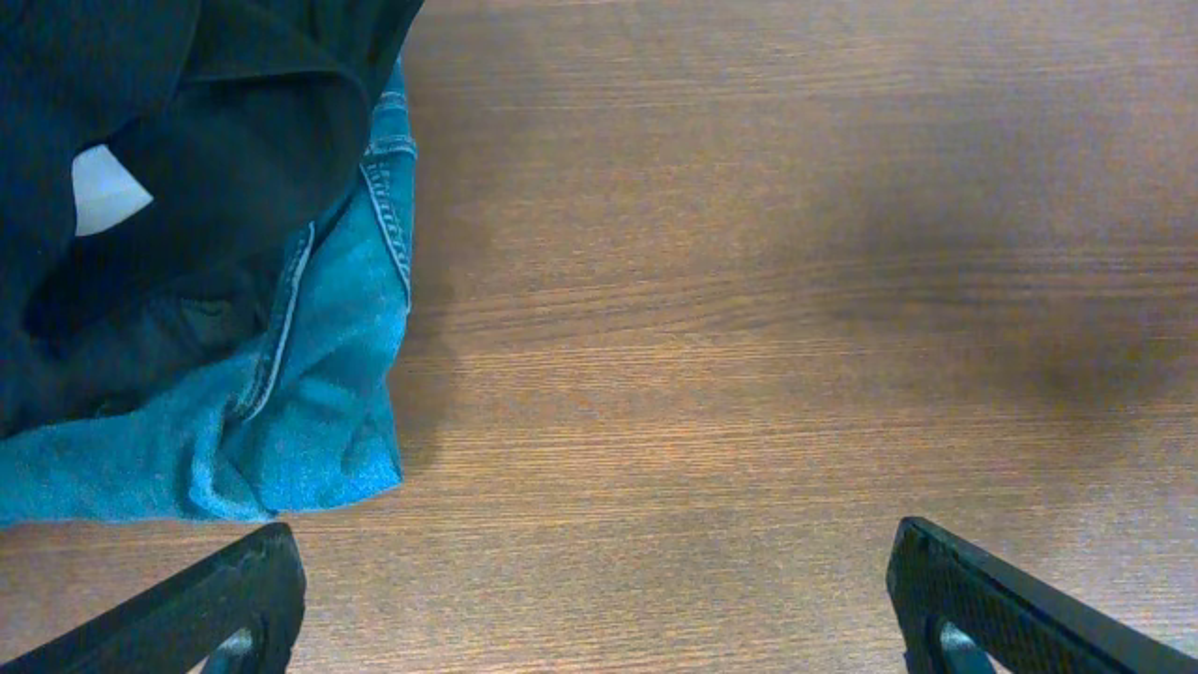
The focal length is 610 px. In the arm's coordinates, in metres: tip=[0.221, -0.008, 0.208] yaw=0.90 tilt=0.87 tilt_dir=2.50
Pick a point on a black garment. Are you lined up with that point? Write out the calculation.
Black garment: pixel (221, 87)
Where the gripper would land if it went straight down: (607, 588)
Offset right in the picture: about -0.156 m
Offset up in the picture: about 0.180 m
Picture right, in the arm's axes = (cos(yaw), sin(yaw)) = (cos(0.90), sin(0.90)) = (0.622, 0.783)
Picture up, in the arm's axes = (-sin(yaw), cos(yaw)) = (-0.783, 0.622)
Move = offset right * picture right + offset up * picture up = -0.156 * (0.622, 0.783) + 0.180 * (-0.783, 0.622) = (-0.238, -0.010) m
Target = tip + move = (0.221, -0.008) + (-0.238, -0.010) = (-0.017, -0.018) m
Length of the move = sqrt((-0.238)^2 + (-0.010)^2) = 0.238 m
Lined up (within 0.02 m)? 0.238 >= 0.02, so no
